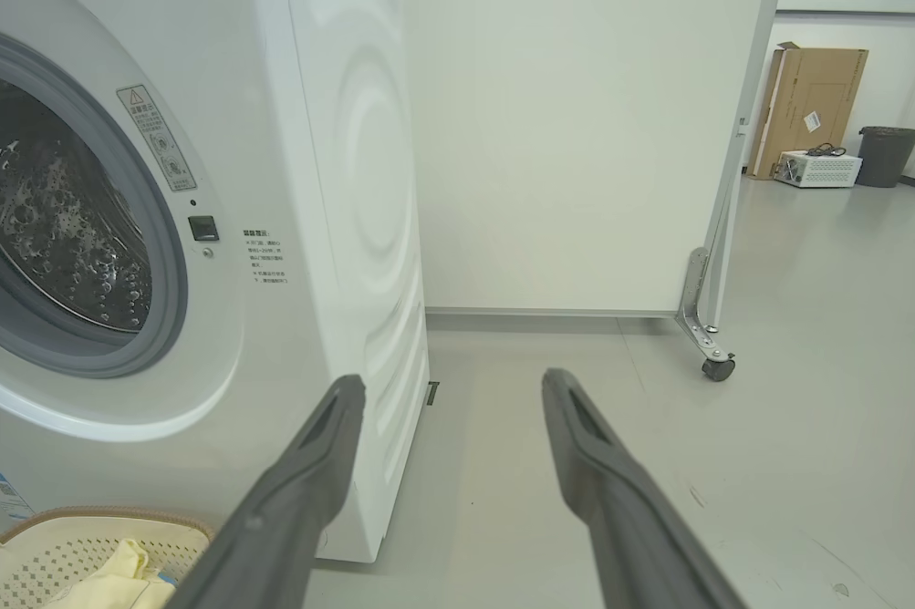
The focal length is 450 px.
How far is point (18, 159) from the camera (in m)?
0.531
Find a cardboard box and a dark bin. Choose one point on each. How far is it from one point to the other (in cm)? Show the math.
Cardboard box: at (812, 101), depth ~ 241.7 cm
Dark bin: at (885, 155), depth ~ 238.2 cm
Offset across the image ~ 49.1 cm
Depth offset = 241.7 - 238.2 = 3.5 cm
Total distance = sqrt(offset across the image**2 + depth offset**2) = sqrt(49.1**2 + 3.5**2) = 49.2 cm
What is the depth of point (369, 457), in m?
0.536
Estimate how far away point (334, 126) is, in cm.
40.1
